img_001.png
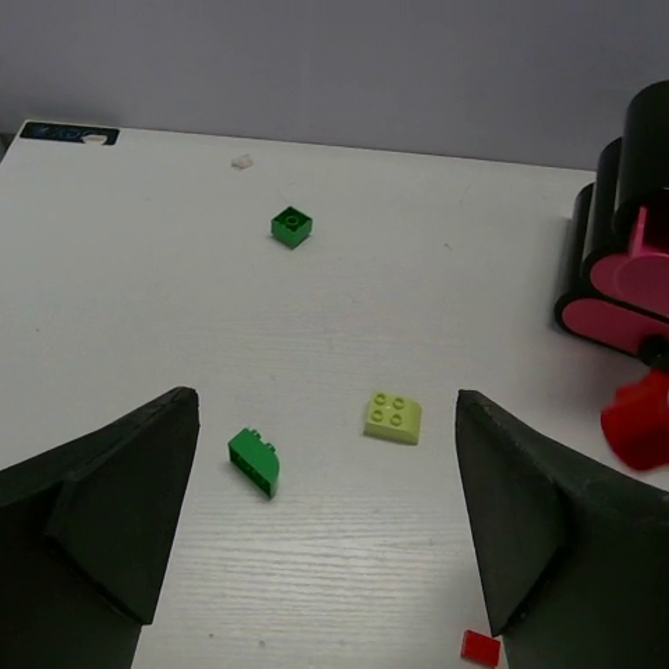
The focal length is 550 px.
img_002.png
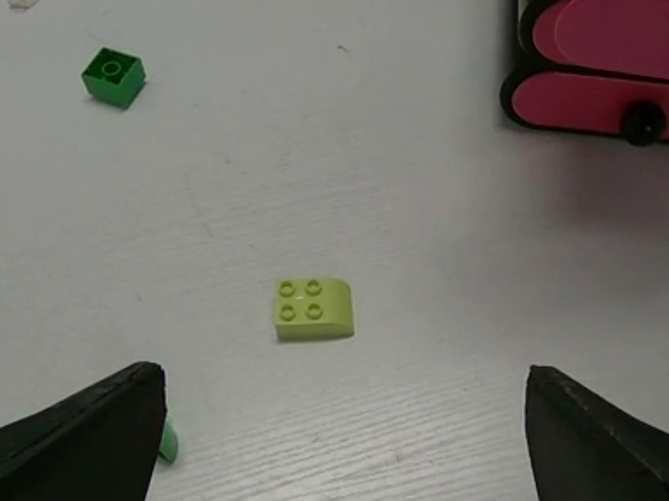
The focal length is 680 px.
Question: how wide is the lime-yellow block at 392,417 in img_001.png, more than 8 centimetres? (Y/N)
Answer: N

